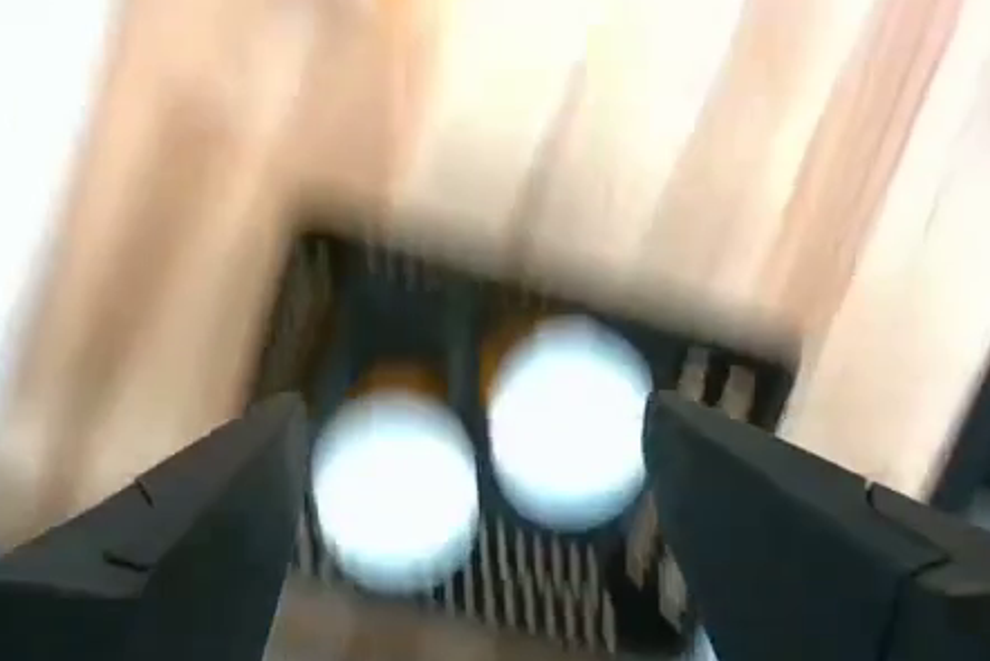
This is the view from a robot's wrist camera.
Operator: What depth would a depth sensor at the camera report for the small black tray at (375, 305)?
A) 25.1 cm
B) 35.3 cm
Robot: A)
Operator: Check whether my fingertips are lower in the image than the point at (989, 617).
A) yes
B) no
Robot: B)
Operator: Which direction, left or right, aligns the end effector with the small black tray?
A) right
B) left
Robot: B)
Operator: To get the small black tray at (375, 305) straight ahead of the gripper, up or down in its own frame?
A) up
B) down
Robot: B)
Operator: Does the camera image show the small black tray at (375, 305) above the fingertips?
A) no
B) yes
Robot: B)
